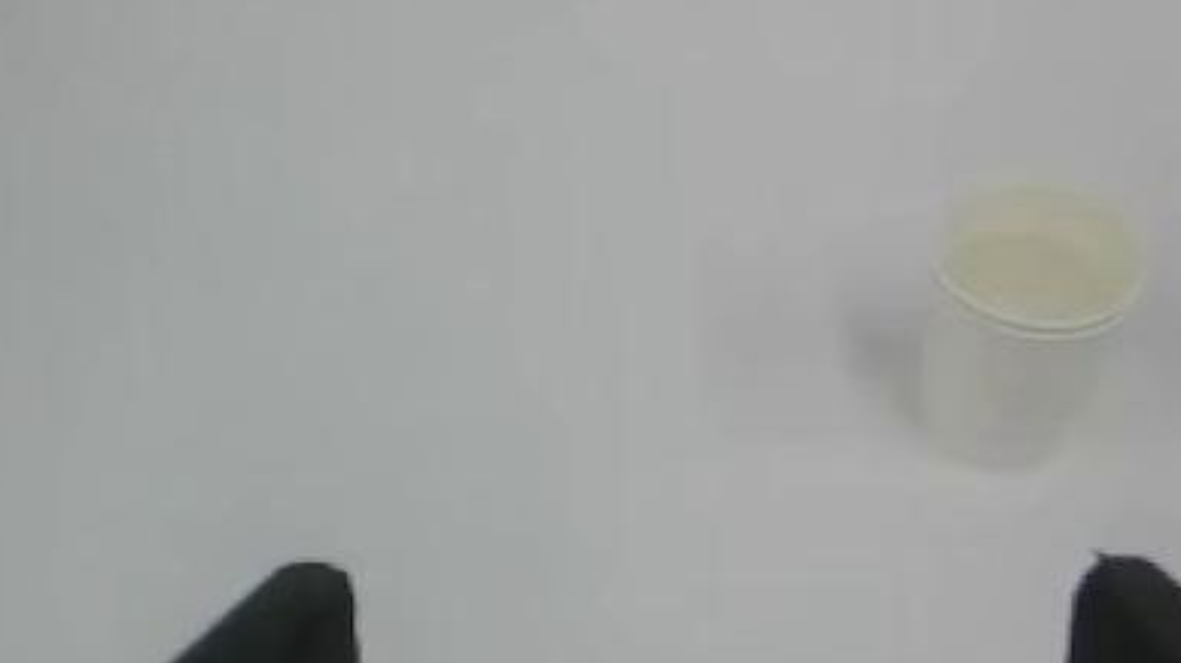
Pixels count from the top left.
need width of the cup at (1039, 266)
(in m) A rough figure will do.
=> 0.06 m
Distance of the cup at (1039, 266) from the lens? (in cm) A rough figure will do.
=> 51 cm
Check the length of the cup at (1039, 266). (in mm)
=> 97 mm
